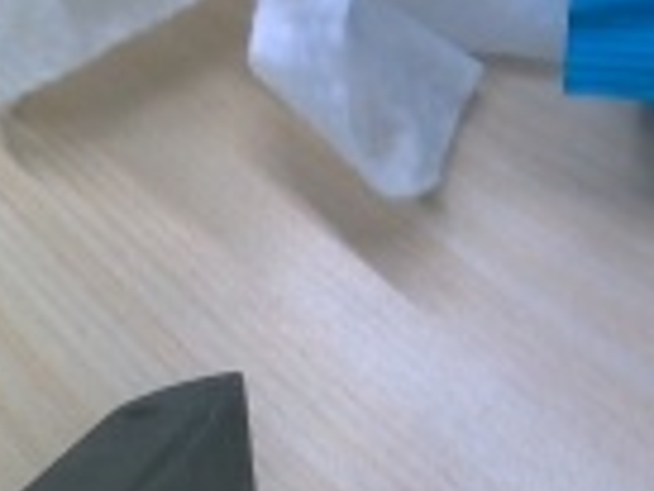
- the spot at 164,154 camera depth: 18.1cm
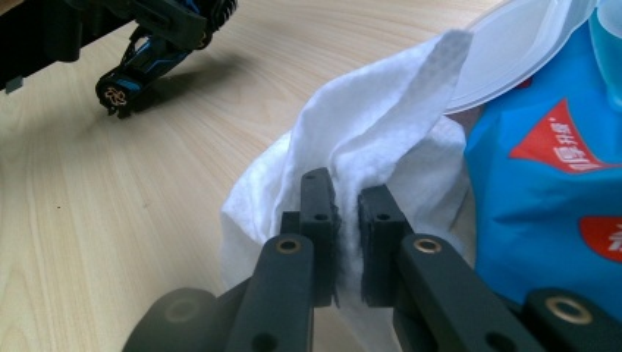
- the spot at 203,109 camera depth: 24.2cm
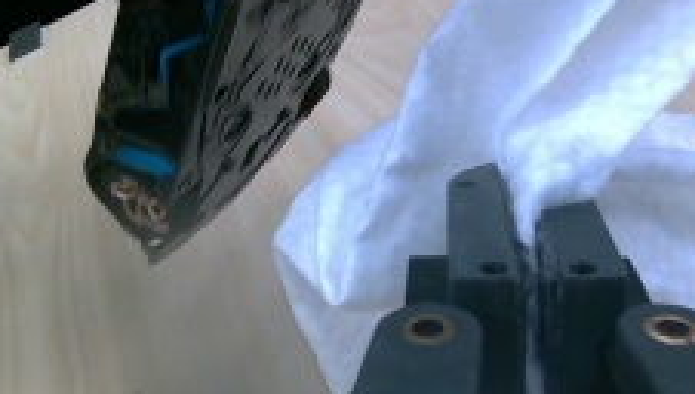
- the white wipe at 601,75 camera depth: 10.3cm
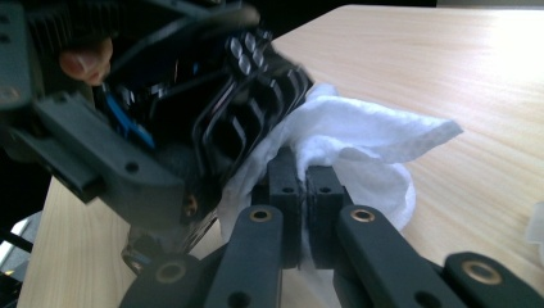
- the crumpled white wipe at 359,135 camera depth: 12.4cm
